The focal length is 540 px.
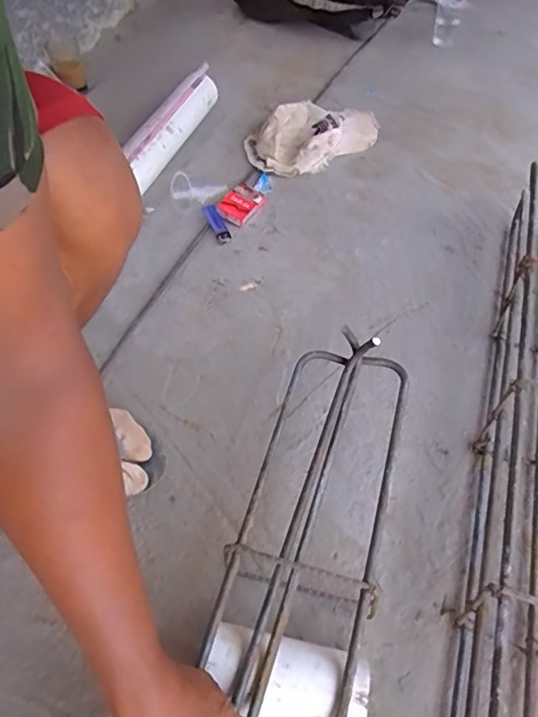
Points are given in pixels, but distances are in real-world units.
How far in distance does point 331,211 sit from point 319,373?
0.415 metres

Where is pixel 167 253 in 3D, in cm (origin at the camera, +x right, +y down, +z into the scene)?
(-18.2, -18.7, 96.2)

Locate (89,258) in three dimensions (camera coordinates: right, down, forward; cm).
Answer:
(-12.4, -6.9, 37.2)

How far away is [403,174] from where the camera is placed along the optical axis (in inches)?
45.32

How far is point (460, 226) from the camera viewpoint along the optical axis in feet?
3.320

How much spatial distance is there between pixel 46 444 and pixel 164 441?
16.32 inches

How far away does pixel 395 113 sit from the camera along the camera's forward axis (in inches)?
53.19

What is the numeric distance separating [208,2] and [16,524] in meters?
1.870

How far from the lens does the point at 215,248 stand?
969 mm

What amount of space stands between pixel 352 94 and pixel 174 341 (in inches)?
37.68

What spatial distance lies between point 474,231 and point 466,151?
320 millimetres

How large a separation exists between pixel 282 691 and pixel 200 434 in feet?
1.096

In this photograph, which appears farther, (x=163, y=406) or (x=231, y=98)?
(x=231, y=98)

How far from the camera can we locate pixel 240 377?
0.797 metres

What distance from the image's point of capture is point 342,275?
0.924m

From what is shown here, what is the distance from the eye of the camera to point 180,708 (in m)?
0.370

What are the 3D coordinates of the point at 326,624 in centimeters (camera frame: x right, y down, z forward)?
(6.2, 28.9, 58.6)

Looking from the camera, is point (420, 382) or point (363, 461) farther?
point (420, 382)

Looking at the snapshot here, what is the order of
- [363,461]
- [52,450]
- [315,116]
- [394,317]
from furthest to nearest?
[315,116], [394,317], [363,461], [52,450]

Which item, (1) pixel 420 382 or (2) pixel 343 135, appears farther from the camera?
(2) pixel 343 135

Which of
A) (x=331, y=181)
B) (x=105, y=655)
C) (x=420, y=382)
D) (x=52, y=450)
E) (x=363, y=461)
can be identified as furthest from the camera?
(x=331, y=181)

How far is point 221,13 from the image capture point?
1.709 m

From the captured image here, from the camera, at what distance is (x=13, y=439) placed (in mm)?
306
